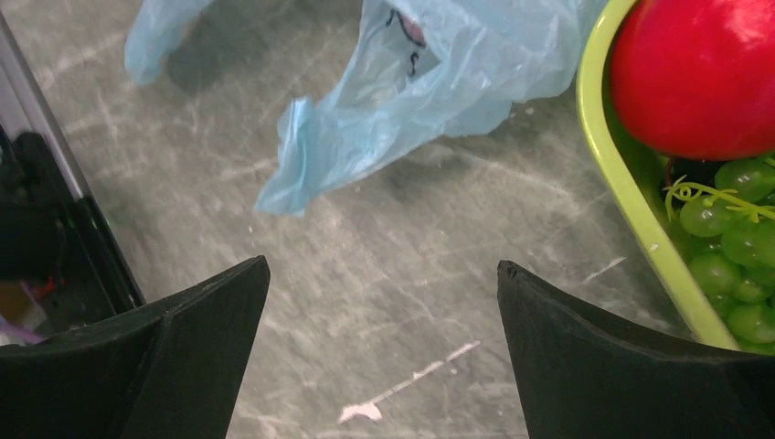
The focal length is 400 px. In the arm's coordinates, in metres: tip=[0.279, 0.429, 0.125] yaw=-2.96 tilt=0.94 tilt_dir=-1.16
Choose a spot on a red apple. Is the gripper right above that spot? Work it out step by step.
Red apple: at (693, 55)
Spot straight below the gripper: (438, 253)
Offset right in the image ≈ 0.107 m
Offset up in the image ≈ 0.072 m
Image right, in the arm's axes = (cos(yaw), sin(yaw)) = (cos(-2.96), sin(-2.96)) = (-0.984, -0.181)
Image up, in the arm's axes = (-sin(yaw), cos(yaw)) = (0.181, -0.984)
Move = offset right × image right + offset up × image up = 0.107 × (-0.984, -0.181) + 0.072 × (0.181, -0.984) = (-0.092, -0.090) m
New position = tip + move = (0.279, 0.429) + (-0.092, -0.090) = (0.187, 0.339) m
Length of the move = √((-0.092)² + (-0.090)²) = 0.129 m
Lined up (within 0.02 m)? 0.129 ≥ 0.02, so no
